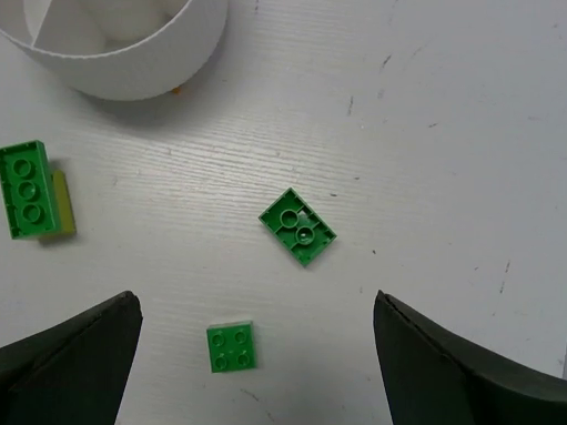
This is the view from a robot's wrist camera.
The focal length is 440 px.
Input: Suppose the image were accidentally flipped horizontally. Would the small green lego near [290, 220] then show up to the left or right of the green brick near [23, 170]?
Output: Left
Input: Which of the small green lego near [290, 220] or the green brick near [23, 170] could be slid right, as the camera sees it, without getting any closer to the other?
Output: The small green lego
